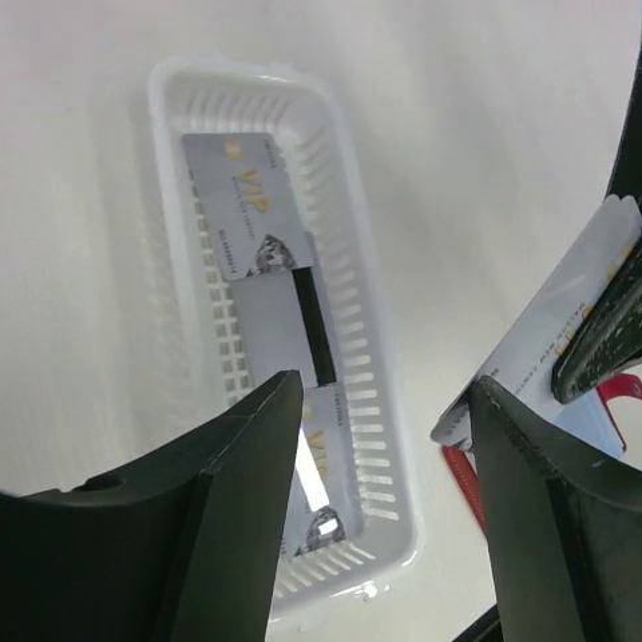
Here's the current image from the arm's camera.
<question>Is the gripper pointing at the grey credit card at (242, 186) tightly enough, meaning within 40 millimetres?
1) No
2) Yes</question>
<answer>1)</answer>
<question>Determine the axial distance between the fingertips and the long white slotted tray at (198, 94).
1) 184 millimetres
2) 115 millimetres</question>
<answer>1)</answer>
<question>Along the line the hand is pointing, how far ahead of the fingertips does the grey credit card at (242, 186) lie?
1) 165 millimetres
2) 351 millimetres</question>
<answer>1)</answer>
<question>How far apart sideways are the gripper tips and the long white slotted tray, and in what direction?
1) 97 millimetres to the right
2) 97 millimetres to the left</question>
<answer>2)</answer>
